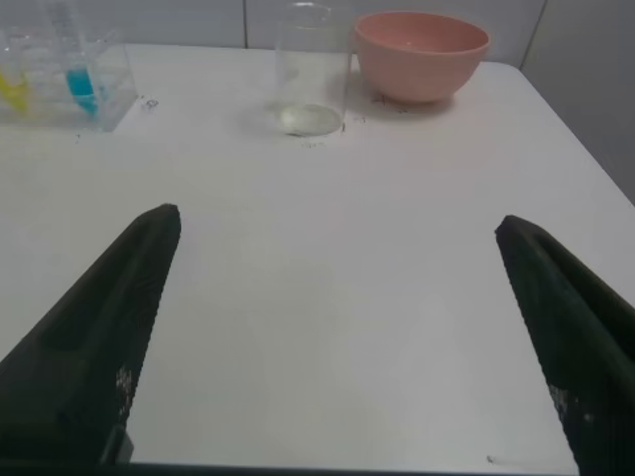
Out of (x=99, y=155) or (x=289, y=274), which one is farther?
(x=99, y=155)

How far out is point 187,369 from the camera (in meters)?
0.239

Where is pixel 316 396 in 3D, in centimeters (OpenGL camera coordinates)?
(0.0, -8.6, -23.2)

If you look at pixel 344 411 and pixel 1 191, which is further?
pixel 1 191

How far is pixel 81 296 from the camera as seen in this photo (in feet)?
0.273

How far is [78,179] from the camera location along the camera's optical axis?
1.204ft

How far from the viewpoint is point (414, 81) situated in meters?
0.453

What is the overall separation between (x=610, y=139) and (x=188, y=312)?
2.336ft

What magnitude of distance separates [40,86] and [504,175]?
0.471 meters

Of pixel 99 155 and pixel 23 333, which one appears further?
pixel 99 155

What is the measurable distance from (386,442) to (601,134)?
0.672 m

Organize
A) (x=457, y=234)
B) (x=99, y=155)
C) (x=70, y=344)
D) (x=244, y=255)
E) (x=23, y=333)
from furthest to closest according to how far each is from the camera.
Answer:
1. (x=99, y=155)
2. (x=457, y=234)
3. (x=244, y=255)
4. (x=23, y=333)
5. (x=70, y=344)

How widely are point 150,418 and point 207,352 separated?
4.6 cm

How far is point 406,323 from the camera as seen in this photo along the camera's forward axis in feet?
0.891

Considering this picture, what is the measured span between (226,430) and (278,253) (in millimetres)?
131

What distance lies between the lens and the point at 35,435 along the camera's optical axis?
0.061 metres

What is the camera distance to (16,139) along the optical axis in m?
0.411

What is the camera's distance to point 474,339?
0.266 m

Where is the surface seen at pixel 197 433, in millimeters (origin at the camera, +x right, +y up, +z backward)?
(-61, -99, -213)

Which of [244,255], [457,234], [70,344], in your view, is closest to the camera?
[70,344]

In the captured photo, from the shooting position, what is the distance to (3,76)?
0.416m

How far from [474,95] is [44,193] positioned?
482 millimetres

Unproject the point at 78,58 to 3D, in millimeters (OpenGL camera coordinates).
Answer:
(-224, 168, -393)
